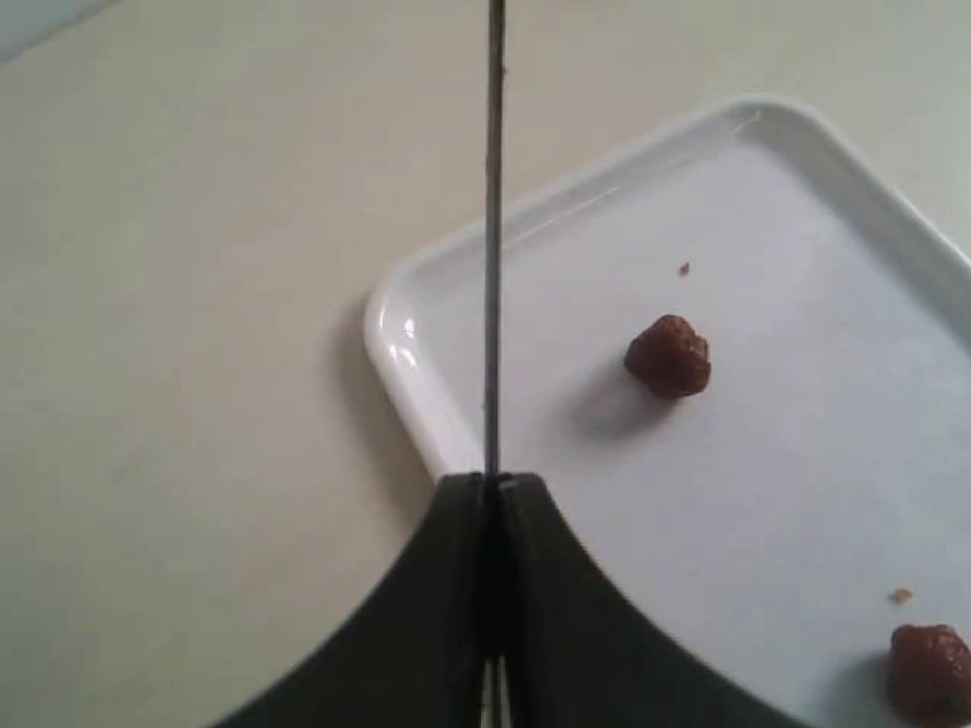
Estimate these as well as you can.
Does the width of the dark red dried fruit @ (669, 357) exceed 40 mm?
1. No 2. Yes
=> 1
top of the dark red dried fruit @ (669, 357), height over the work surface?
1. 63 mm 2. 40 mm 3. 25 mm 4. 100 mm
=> 3
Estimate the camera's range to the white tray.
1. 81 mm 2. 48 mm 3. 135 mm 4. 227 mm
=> 4
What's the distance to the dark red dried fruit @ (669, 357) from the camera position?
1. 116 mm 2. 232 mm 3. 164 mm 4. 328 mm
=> 2
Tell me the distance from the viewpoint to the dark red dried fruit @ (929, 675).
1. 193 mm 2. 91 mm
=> 1
